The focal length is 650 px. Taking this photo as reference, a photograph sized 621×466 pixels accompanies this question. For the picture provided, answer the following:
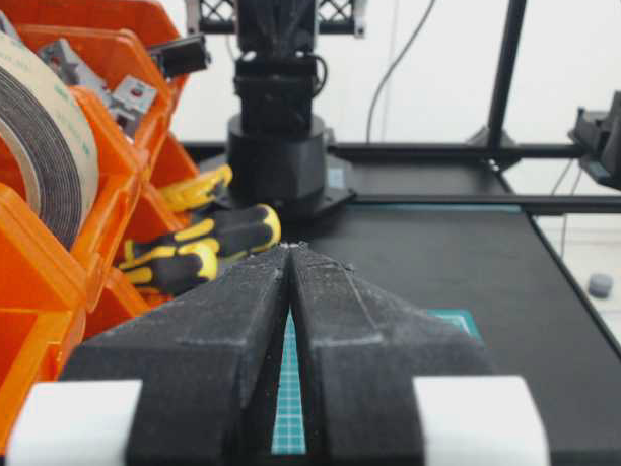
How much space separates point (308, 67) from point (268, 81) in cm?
5.1

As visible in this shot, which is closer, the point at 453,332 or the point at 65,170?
the point at 453,332

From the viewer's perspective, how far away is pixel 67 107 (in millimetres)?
241

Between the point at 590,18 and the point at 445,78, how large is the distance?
0.44 meters

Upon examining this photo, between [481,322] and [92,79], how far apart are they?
42.7 cm

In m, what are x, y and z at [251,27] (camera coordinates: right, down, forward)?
(-0.066, -0.229, 0.718)

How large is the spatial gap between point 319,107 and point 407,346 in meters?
1.98

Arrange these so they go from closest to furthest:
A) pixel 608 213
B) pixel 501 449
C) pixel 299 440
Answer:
pixel 501 449
pixel 299 440
pixel 608 213

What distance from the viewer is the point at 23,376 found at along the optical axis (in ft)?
0.60

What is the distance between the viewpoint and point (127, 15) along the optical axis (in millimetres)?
447

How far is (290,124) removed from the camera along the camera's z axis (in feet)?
2.61

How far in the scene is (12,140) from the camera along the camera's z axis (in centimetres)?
22.9

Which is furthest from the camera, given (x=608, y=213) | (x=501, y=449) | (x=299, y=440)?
(x=608, y=213)

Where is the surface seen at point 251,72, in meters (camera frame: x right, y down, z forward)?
(-0.071, -0.192, 0.772)

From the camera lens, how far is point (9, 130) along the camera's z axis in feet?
0.74

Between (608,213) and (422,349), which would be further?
(608,213)

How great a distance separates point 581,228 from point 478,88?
75.9 centimetres

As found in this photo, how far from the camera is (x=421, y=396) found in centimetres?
8.9

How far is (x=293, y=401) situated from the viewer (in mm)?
525

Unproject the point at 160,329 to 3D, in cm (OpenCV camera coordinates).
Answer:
(-2.3, 1.5, 10.0)

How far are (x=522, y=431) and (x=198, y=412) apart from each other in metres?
0.04

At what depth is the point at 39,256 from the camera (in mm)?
204
